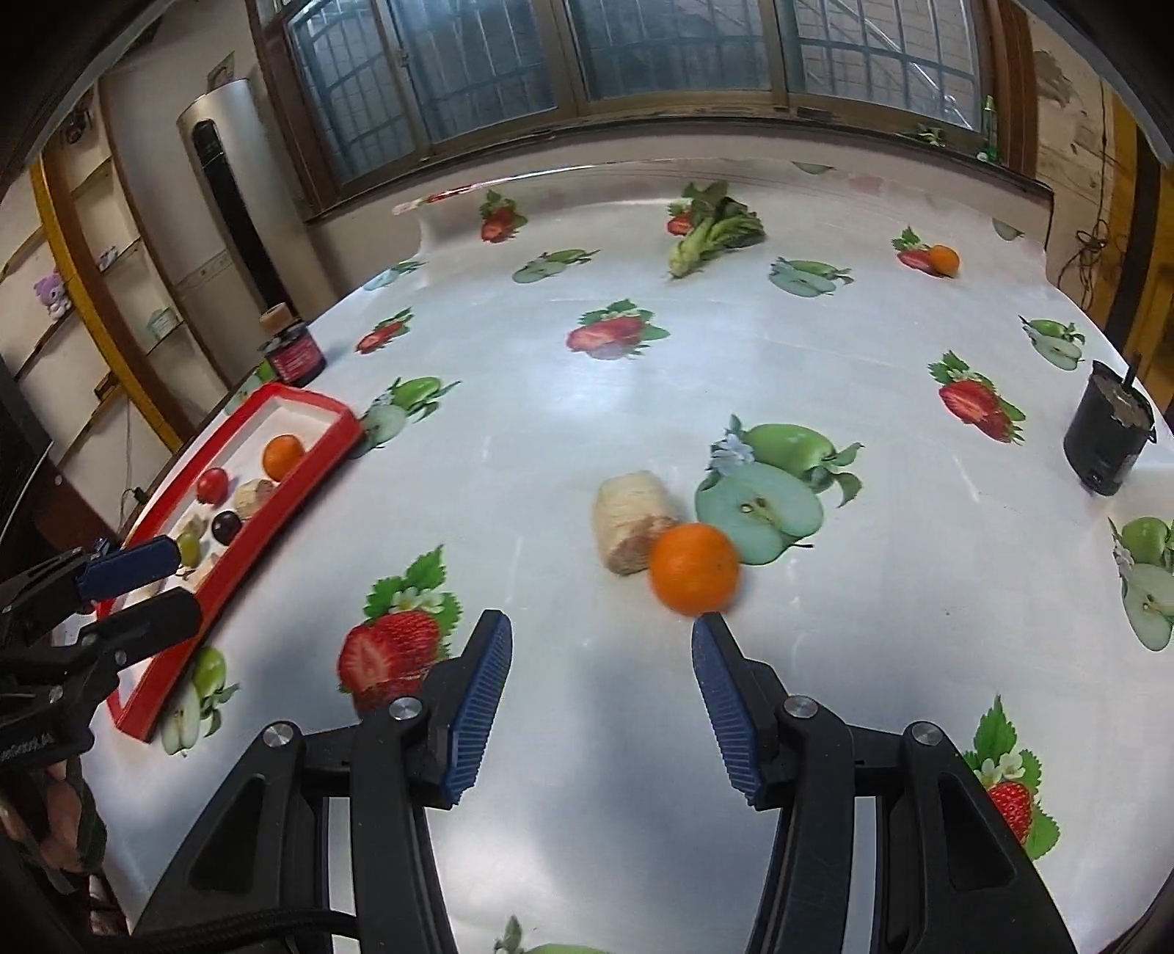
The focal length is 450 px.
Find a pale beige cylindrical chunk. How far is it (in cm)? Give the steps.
Pixel: (632, 522)
Opposite edges: (627, 474), (645, 569)
Span in pixels = √((645 − 627)² + (569 − 474)²) = 97 px
True span ≈ 3.9 cm
Distance from the camera = focal length × true span ÷ span in pixels = 450 × 3.9 ÷ 97 = 18.1 cm
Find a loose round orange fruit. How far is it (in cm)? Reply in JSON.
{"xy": [694, 578], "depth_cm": 15.3}
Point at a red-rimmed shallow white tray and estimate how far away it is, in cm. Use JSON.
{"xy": [243, 544], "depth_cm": 21.8}
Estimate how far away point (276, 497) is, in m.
0.23
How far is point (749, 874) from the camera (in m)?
0.11
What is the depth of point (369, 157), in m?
1.38
